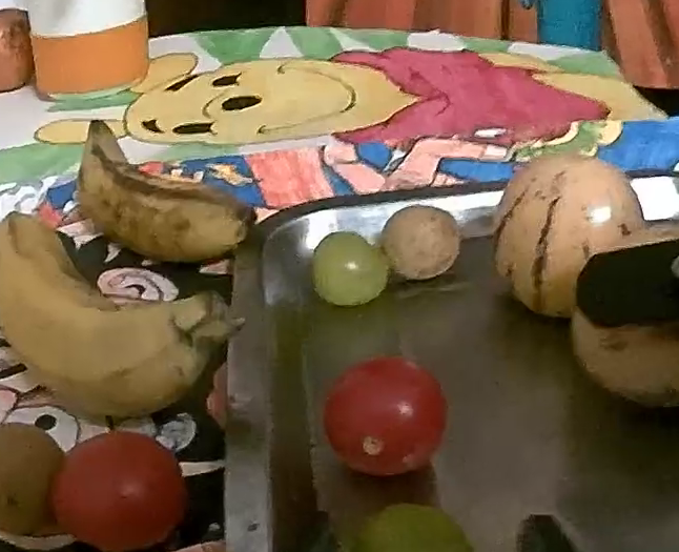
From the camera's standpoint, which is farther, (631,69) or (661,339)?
(631,69)

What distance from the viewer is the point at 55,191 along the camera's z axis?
1.131ft

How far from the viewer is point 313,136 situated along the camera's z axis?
0.39 metres

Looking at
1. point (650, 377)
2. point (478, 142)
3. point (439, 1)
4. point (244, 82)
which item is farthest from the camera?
point (439, 1)

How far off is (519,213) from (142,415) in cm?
12.9

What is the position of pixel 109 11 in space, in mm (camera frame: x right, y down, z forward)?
(-146, -167, 457)

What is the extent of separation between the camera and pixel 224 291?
27.8 centimetres

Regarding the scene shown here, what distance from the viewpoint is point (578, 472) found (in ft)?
0.63

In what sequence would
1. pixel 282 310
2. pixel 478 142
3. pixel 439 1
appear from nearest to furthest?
pixel 282 310, pixel 478 142, pixel 439 1

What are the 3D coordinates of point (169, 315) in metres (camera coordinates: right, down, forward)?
(-0.043, 0.010, 0.196)

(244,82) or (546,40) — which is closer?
(244,82)

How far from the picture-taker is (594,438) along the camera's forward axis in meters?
0.20

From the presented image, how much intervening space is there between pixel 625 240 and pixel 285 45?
0.37 meters

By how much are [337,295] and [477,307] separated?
0.153 ft

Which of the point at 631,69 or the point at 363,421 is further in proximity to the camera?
the point at 631,69

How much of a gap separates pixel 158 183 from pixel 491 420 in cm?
15.5

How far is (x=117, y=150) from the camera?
32.2 centimetres

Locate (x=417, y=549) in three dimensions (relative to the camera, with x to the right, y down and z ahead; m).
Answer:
(0.015, 0.055, 0.151)

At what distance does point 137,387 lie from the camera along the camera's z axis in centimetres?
19.4

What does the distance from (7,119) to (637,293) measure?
0.42 meters

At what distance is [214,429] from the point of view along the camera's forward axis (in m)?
0.21

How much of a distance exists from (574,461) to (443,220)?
103 mm

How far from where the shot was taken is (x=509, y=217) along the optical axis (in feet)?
0.80
